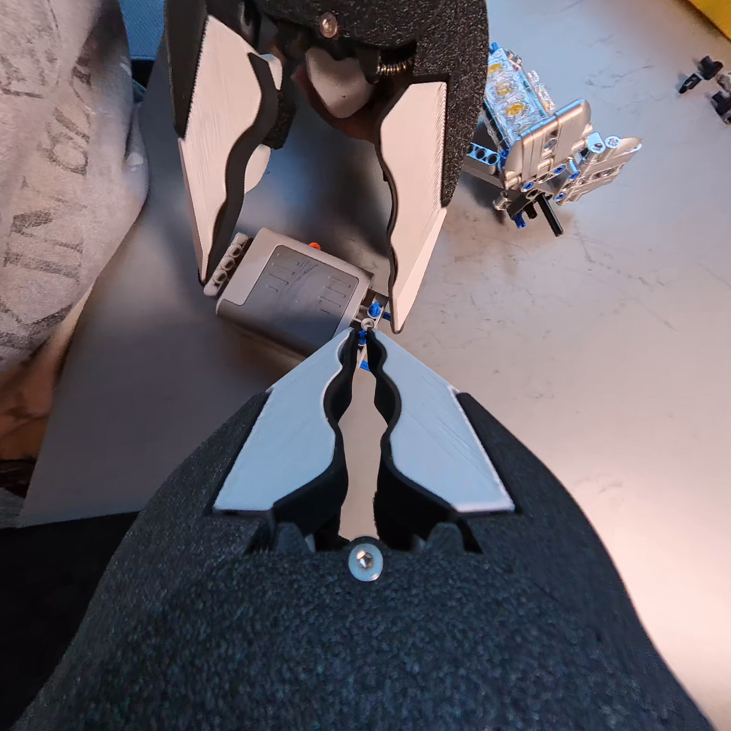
- how far the spot at pixel (214, 174) from the spot at pixel (97, 549)
[inches]
= 6.9
- Pick the nearer of the spot at pixel (286, 77) and the spot at pixel (312, 46).
= spot at pixel (312, 46)
- How far does the camera sit from the spot at pixel (54, 257)? [inches]
= 6.2
